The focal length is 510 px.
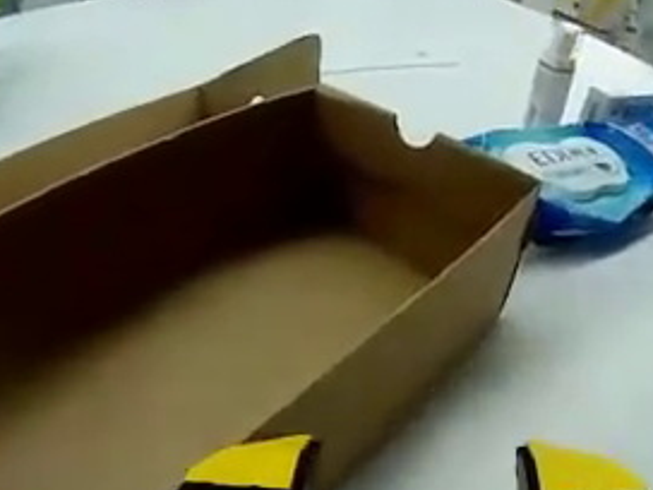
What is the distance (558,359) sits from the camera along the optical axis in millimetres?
253

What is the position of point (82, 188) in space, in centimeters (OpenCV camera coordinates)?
(-11.8, -2.4, 22.2)

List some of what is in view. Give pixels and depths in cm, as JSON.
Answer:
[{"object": "small white bottle", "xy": [555, 78], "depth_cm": 39.6}, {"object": "brown shoe box", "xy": [169, 284], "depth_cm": 28.6}]

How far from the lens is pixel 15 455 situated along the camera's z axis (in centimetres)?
19.4

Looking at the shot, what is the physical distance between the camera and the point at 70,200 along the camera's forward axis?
0.719 feet

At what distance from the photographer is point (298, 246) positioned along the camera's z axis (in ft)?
1.048

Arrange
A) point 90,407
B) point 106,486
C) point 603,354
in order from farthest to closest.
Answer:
point 603,354 > point 90,407 > point 106,486

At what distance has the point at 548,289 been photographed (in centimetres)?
29.5

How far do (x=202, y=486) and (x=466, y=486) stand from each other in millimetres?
150

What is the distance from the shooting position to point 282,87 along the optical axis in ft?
1.108

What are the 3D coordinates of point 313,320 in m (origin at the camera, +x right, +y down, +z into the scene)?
(-0.008, 0.041, 0.271)

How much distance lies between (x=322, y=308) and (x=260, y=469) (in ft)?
0.602

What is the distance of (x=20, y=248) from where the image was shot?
0.207 meters

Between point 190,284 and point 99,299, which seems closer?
point 99,299

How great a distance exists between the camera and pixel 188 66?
0.574 metres

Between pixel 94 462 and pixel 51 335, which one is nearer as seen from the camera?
pixel 94 462

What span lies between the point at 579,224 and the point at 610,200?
0.047 meters

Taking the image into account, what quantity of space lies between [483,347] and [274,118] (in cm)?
17.5
